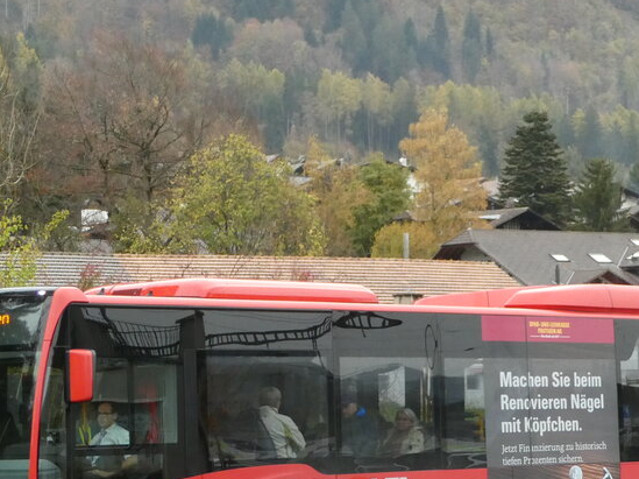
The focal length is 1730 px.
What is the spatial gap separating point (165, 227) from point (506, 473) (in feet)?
162

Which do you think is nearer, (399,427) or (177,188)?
(399,427)

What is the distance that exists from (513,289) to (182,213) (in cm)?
4949

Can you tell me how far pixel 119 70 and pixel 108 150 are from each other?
6581 millimetres

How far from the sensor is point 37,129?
222ft

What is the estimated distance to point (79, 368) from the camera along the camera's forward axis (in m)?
15.3

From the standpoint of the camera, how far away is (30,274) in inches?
1068

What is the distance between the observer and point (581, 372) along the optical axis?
20.1 meters

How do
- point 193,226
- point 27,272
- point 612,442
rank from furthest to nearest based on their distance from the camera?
1. point 193,226
2. point 27,272
3. point 612,442

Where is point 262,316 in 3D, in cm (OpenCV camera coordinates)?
(-57, 77, 1734)

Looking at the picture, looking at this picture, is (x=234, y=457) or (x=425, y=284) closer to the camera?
(x=234, y=457)

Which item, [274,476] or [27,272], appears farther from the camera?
[27,272]

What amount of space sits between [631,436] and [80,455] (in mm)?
7522

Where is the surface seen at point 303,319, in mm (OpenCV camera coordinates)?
(-164, 816, 17612)

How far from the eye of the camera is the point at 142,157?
70.3 meters

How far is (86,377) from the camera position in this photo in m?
15.3

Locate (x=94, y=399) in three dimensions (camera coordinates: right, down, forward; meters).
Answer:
(-2.05, 1.46, 15.98)

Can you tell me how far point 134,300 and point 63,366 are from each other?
1.04 meters

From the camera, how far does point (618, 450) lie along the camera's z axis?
20307 mm

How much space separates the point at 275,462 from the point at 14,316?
3.02 m

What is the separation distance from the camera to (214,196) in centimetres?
6891

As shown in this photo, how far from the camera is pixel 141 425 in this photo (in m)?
16.2

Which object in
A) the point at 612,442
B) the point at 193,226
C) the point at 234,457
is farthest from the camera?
the point at 193,226
